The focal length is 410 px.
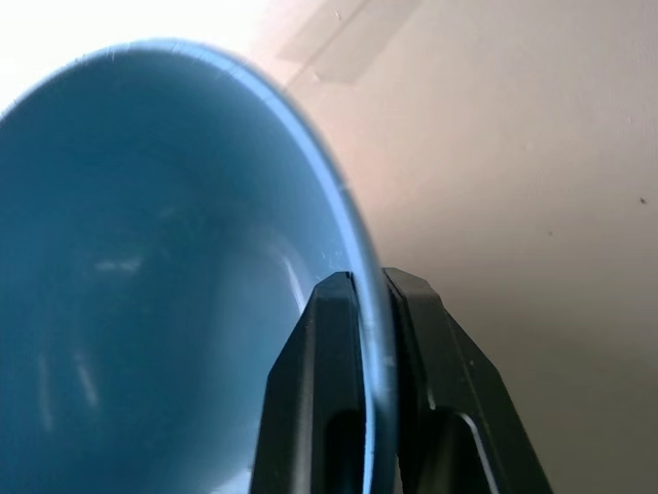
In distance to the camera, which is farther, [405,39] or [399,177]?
[405,39]

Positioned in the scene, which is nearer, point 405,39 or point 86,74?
point 86,74

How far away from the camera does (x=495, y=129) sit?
15.4cm

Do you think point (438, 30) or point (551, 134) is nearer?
point (551, 134)

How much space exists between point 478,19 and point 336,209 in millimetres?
160

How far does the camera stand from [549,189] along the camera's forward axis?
5.32 inches

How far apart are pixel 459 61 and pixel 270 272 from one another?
0.416ft

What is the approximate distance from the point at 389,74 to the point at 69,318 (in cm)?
16.9

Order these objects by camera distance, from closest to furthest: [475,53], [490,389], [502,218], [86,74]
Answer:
[490,389], [86,74], [502,218], [475,53]

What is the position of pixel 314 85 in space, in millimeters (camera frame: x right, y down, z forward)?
(-8, -82, 205)

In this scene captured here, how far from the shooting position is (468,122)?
0.159m

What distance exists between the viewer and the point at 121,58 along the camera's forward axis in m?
0.095

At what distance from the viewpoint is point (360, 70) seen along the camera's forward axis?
19.8 centimetres

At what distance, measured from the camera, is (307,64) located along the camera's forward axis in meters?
0.215

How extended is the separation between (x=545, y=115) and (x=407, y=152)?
52 millimetres

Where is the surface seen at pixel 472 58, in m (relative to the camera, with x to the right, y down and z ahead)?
(0.062, -0.082, 0.174)

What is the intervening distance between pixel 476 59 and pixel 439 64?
16 mm

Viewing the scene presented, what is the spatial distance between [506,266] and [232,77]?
0.097 meters

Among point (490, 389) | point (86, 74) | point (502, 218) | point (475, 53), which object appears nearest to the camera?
point (490, 389)

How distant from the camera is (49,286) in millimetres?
147

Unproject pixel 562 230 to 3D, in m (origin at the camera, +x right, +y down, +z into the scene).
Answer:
(0.074, -0.006, 0.127)

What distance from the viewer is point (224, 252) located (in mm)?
132

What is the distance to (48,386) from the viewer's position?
0.476ft
